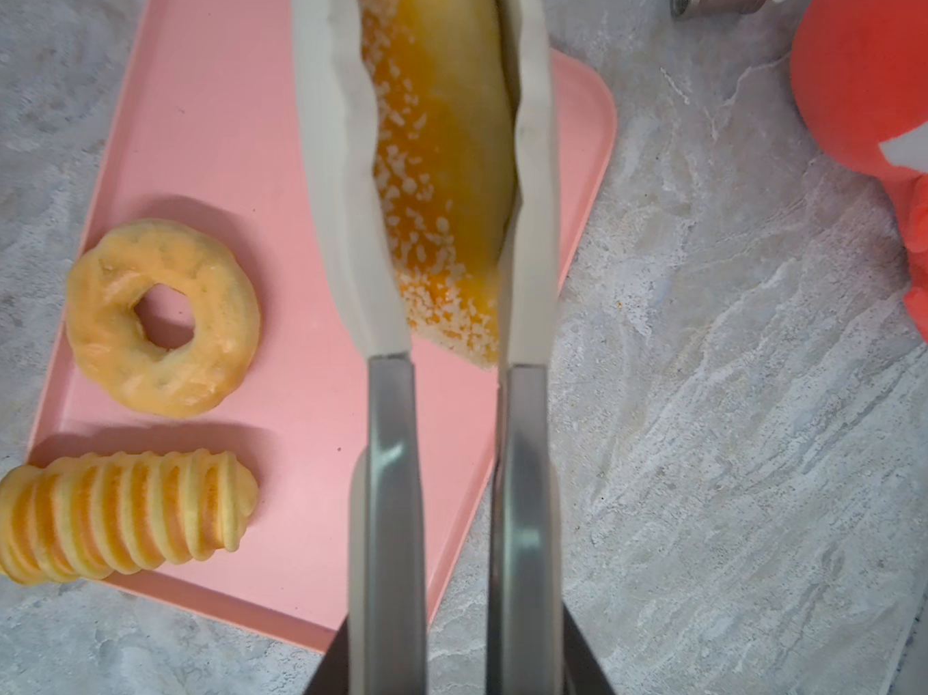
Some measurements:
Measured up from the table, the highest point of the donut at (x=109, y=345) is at 0.032m.
